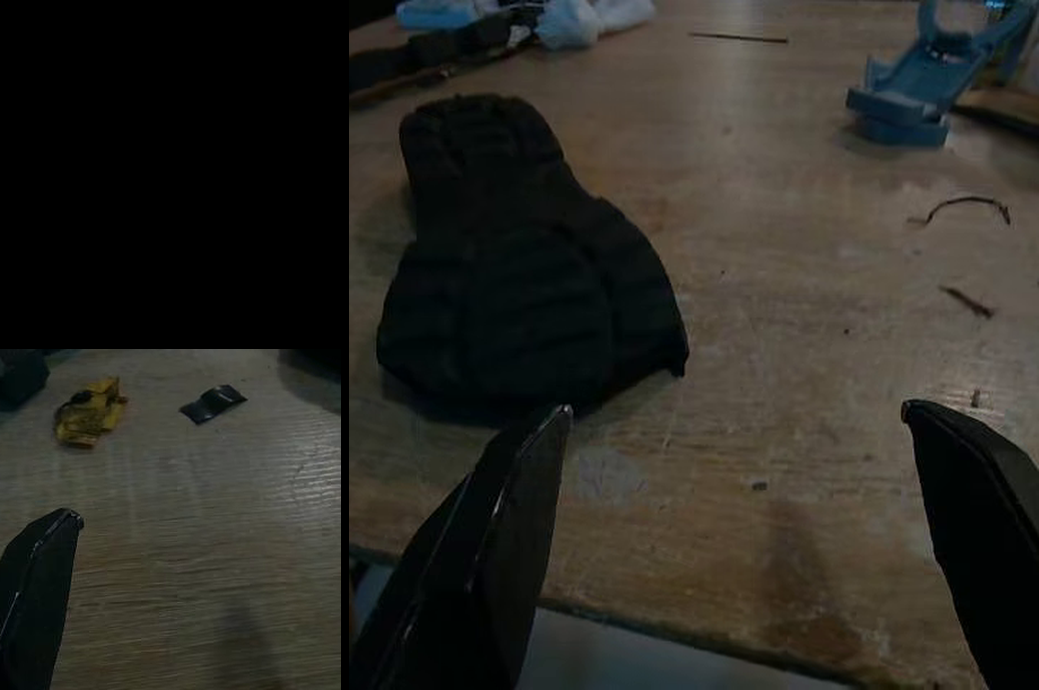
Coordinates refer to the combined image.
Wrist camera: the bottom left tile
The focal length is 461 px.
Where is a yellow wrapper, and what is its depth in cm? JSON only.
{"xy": [88, 411], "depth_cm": 24.8}
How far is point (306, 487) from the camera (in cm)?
20.1
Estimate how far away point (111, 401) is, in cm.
25.7
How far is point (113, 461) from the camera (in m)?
0.225
